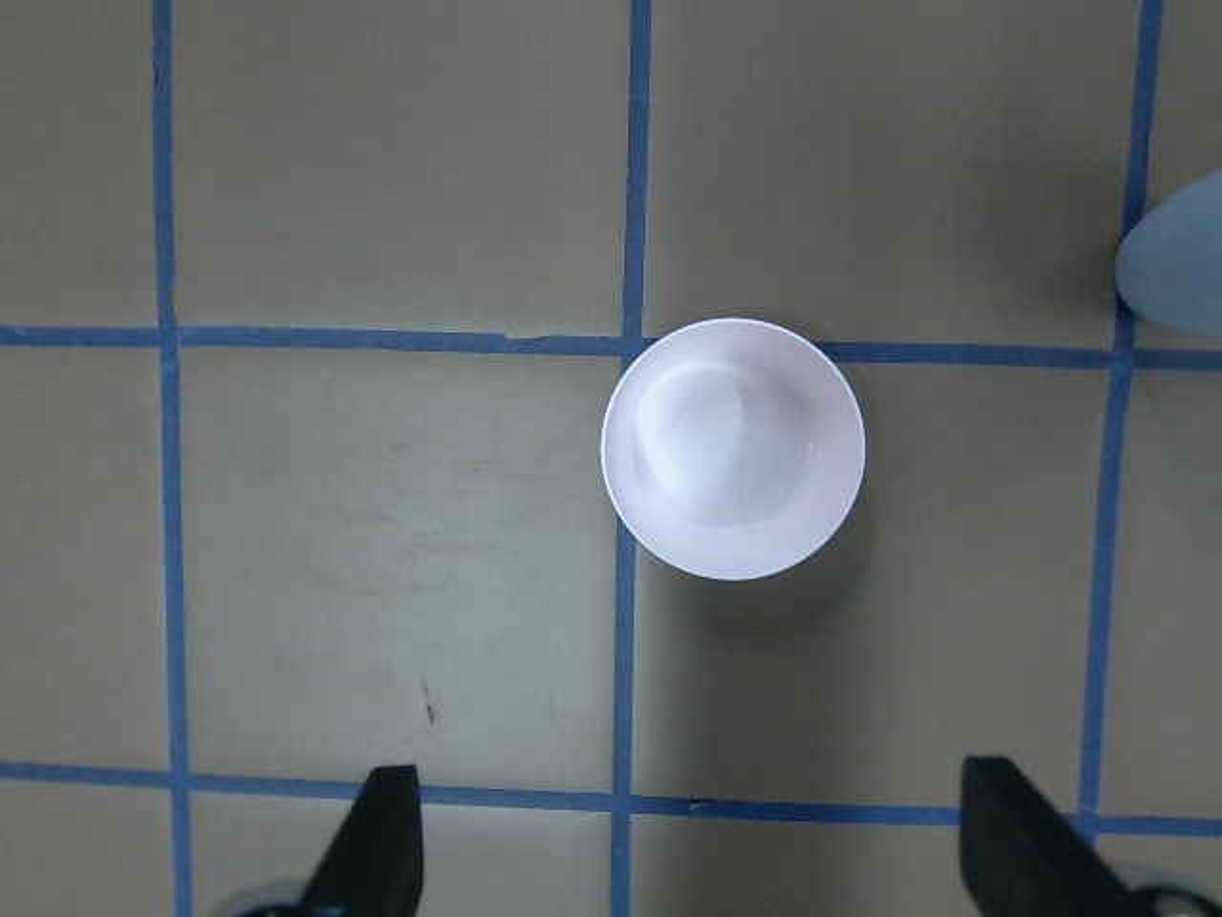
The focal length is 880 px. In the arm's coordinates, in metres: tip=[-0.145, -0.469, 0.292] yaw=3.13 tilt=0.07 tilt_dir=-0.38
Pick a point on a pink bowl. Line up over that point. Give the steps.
Pink bowl: pixel (732, 446)
Spot straight below the gripper: (677, 531)
Offset right in the picture ≈ 0.028 m
Offset up in the picture ≈ 0.041 m
Picture right, in the arm's axes = (cos(yaw), sin(yaw)) = (cos(3.13), sin(3.13)) = (-1.000, 0.012)
Picture up, in the arm's axes = (-sin(yaw), cos(yaw)) = (-0.012, -1.000)
Move = offset right × picture right + offset up × picture up = 0.028 × (-1.000, 0.012) + 0.041 × (-0.012, -1.000) = (-0.028, -0.041) m
Goal = tip + move = (-0.145, -0.469) + (-0.028, -0.041) = (-0.173, -0.510) m
Distance to move = √((-0.028)² + (-0.041)²) = 0.050 m
Lined up before the move (within 0.02 m)? 0.050 ≥ 0.02, so no
